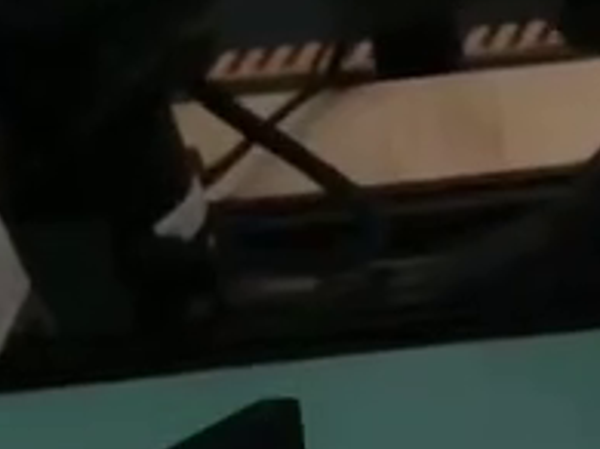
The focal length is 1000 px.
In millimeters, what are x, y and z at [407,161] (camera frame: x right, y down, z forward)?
(44, -25, 402)

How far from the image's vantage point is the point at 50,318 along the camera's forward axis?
0.341 meters

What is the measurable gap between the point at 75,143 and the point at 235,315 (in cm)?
7.3

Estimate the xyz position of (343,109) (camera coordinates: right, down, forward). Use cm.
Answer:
(2.1, -5.0, 44.7)

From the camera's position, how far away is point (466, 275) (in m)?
0.307

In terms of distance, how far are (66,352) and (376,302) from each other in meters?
0.099

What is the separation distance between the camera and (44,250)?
325 millimetres

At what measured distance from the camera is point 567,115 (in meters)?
0.403

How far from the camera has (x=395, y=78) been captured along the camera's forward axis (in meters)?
0.458

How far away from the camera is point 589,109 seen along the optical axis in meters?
0.402

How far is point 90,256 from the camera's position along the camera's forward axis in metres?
0.321

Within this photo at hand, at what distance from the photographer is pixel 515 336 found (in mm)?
303

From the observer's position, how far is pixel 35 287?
334mm

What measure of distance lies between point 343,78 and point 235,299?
0.164m

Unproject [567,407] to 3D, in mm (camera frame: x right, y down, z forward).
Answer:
(77, 53, 278)
